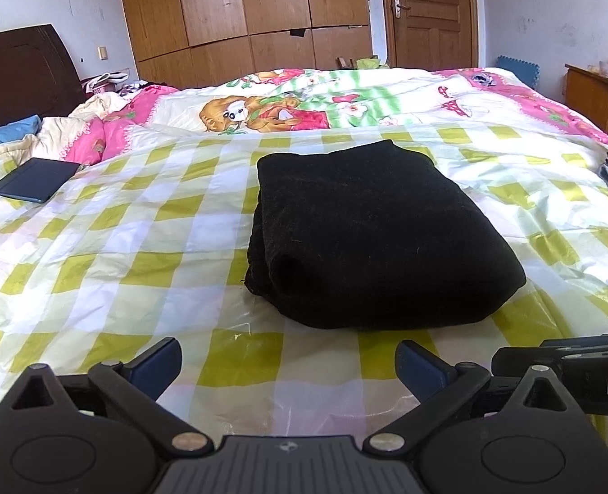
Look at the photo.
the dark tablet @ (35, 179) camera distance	571 mm
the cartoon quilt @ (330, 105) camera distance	736 mm
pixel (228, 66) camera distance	2075 mm
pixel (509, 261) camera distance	207 mm
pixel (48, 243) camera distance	380 mm
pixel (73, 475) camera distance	38 mm
